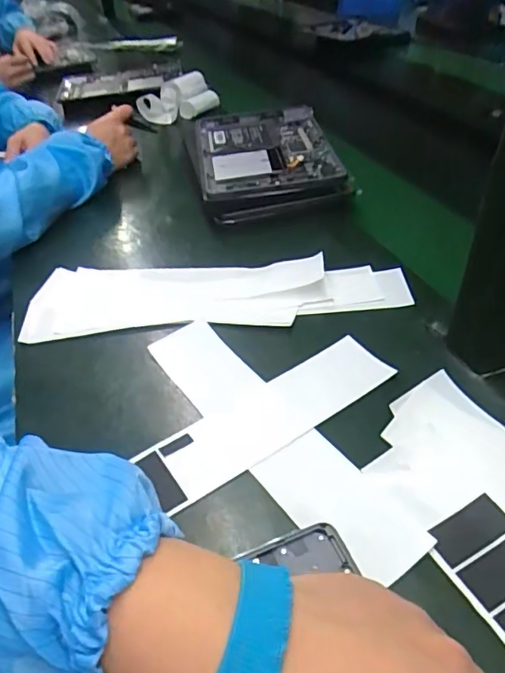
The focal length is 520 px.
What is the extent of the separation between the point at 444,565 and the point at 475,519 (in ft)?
0.123

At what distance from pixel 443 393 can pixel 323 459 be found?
10.5 centimetres

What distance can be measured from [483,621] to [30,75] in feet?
4.636

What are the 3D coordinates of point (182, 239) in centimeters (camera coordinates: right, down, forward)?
(-8.7, -12.0, 64.3)

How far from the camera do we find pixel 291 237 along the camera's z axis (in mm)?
641

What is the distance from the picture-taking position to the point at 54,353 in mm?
479

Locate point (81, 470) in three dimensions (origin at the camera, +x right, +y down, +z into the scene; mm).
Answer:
(-73, 57, 225)

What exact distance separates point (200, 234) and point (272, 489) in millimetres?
379

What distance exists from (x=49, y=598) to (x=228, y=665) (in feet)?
0.206

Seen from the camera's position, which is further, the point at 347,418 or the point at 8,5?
the point at 8,5

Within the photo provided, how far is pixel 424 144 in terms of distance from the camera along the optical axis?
796 mm

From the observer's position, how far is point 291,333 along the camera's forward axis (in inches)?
18.56

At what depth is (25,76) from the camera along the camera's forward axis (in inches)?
49.65

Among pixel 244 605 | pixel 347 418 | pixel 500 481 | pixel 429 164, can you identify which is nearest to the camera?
pixel 244 605

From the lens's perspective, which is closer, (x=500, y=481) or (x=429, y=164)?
(x=500, y=481)

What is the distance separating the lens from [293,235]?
0.640 metres

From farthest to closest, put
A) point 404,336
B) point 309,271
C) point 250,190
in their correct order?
point 250,190 > point 309,271 > point 404,336

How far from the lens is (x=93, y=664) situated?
0.174 meters

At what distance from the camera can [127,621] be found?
0.580 ft

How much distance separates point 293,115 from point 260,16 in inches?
61.29

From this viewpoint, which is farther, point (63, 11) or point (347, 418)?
point (63, 11)

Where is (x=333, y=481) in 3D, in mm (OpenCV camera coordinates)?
(53, 96, 350)

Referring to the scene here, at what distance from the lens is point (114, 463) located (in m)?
0.234
